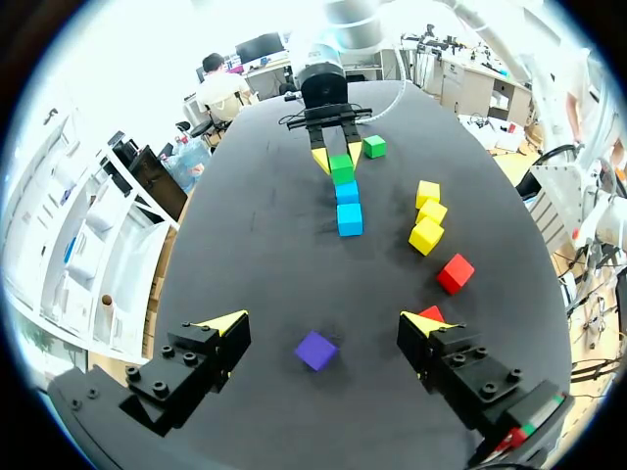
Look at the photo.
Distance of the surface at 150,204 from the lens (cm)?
114.8

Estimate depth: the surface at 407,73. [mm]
1927

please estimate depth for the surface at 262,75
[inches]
81.0

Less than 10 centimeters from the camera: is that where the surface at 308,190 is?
no

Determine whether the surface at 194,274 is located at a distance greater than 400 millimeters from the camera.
no

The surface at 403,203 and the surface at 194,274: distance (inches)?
13.7

